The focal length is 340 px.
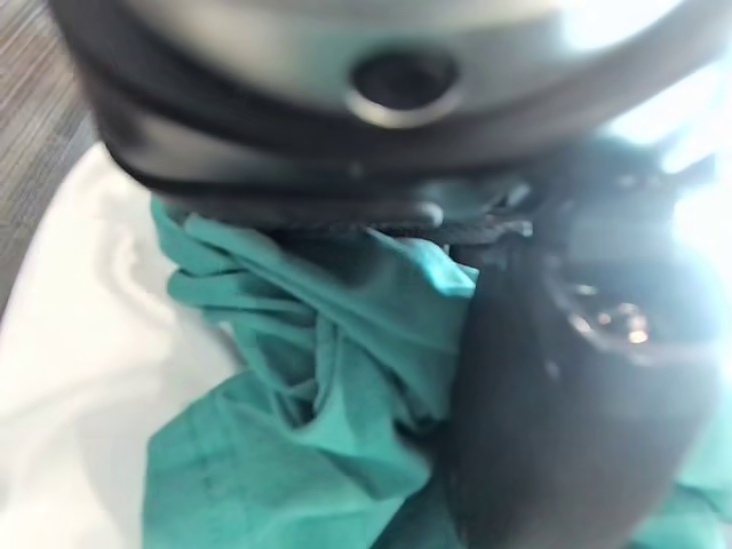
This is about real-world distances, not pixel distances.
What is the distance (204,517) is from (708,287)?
0.342ft

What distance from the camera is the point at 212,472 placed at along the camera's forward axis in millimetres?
80

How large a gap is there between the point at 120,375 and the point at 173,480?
6.3 centimetres

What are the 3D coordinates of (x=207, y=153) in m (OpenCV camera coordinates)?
(-0.028, -0.022, 0.054)

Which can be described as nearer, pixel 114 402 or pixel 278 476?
pixel 278 476

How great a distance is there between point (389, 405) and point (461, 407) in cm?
1.5

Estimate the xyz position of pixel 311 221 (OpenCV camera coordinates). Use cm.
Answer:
(-1.3, -1.4, 6.6)

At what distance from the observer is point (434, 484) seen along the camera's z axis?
75 mm

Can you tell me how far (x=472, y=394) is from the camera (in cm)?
6.4

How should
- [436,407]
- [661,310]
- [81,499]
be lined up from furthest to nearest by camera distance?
1. [81,499]
2. [436,407]
3. [661,310]

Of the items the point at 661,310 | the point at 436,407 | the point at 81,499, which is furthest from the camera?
the point at 81,499

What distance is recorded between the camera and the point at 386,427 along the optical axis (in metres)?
0.072

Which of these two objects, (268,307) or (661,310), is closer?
(661,310)

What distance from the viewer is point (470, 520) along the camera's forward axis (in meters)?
0.072

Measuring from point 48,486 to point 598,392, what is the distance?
0.147 meters

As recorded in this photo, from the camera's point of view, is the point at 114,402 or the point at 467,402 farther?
the point at 114,402

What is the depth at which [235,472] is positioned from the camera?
79 mm

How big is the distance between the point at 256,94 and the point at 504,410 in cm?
6.2

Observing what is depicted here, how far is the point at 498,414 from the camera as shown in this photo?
60 mm

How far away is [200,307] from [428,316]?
5.7 centimetres

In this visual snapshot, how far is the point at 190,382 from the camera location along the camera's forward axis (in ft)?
0.387

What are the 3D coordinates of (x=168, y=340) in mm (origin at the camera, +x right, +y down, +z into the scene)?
(-80, 18, 128)

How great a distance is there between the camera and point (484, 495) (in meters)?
0.065
